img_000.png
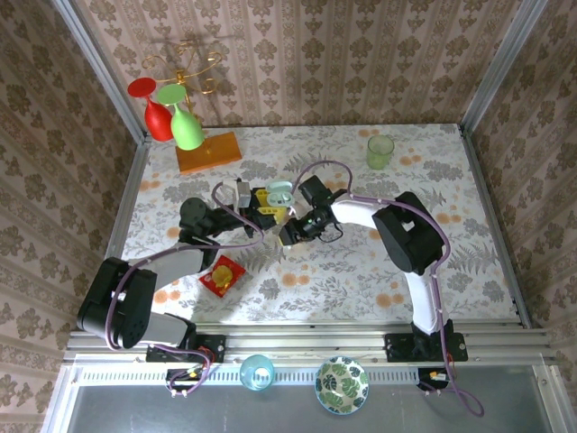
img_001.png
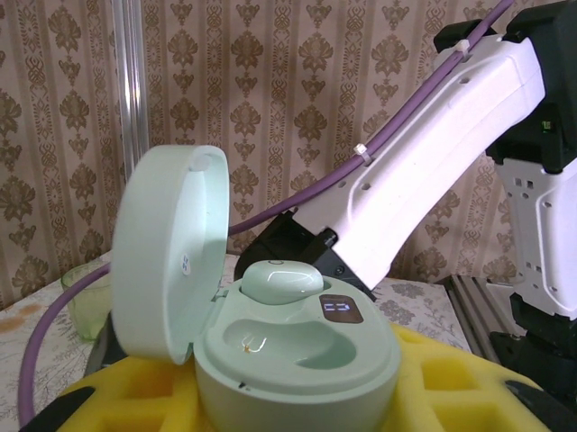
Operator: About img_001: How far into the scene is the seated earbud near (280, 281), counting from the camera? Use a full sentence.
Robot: The scene depth at the seated earbud near (280, 281) is 0.083 m.
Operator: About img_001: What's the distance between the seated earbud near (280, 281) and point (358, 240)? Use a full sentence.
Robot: The distance separating the seated earbud near (280, 281) and point (358, 240) is roughly 0.128 m.
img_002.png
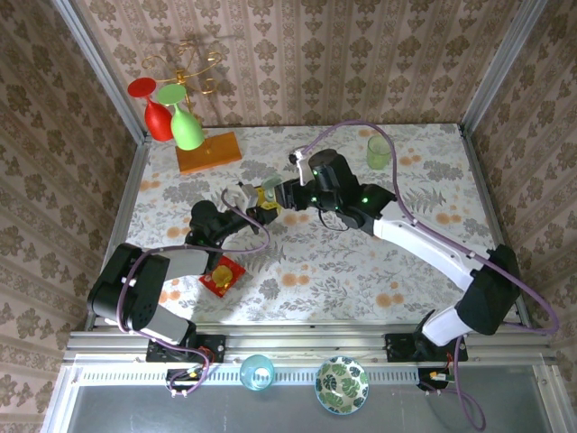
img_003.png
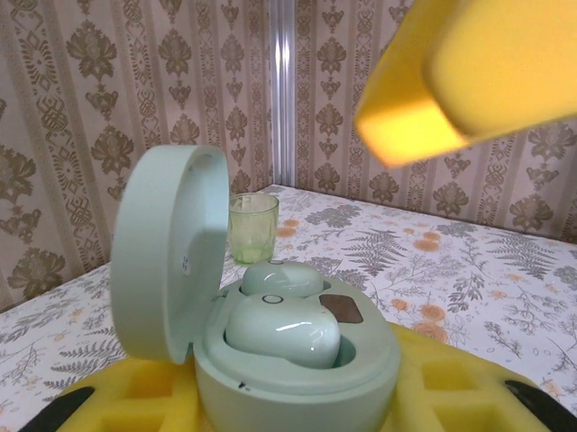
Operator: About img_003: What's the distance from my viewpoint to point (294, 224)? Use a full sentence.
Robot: Relative to the camera, point (294, 224) sits at a depth of 0.656 m.
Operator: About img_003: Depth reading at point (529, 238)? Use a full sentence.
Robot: The picture puts point (529, 238) at a depth of 0.598 m.
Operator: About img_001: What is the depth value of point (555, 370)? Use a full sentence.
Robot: The scene depth at point (555, 370) is 0.409 m.
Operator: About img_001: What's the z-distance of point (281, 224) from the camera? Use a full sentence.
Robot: The camera is separated from point (281, 224) by 0.240 m.
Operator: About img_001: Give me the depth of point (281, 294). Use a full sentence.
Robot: The camera sees point (281, 294) at a depth of 0.081 m.
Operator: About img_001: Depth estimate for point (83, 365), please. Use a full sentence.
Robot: Measured from the camera, point (83, 365) is 0.437 m away.
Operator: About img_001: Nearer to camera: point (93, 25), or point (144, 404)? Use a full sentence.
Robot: Of point (93, 25) and point (144, 404), the camera is closer to point (144, 404).
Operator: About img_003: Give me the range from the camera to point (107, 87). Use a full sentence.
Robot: Looking through the camera, point (107, 87) is about 0.496 m away.
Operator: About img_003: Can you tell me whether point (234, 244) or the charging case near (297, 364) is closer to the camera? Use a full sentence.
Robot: Weighing point (234, 244) against the charging case near (297, 364) for camera distance, the nearer is the charging case near (297, 364).
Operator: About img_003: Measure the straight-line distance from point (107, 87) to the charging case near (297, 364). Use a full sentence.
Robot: The real-world distance between point (107, 87) and the charging case near (297, 364) is approximately 0.552 m.
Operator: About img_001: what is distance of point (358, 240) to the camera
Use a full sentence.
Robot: The scene depth at point (358, 240) is 0.204 m.
